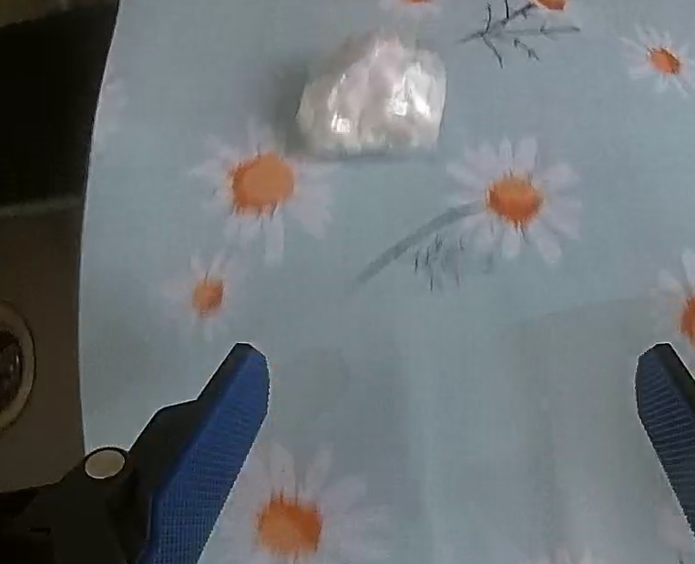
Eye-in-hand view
Using depth, how far is the point at x=627, y=289 from the point at x=331, y=165? [inches] Answer: About 5.3 inches
For this image, is the camera closer to the point at x=484, y=563 or not, when compared with the point at x=454, y=280? True or false? Answer: True
What's the distance from my viewpoint to the point at x=534, y=548? [inches] Answer: About 7.1 inches
Length of the straight line joining the point at x=99, y=60 and the point at x=534, y=548? [inches] Answer: About 13.6 inches
Where along the depth axis is the point at x=627, y=289, counting from the camera? [inches] Answer: About 8.4 inches
nearer the camera? the point at x=99, y=60 or the point at x=618, y=77 Answer: The point at x=618, y=77
Give me the depth of the point at x=331, y=165. [inches] Answer: About 9.2 inches
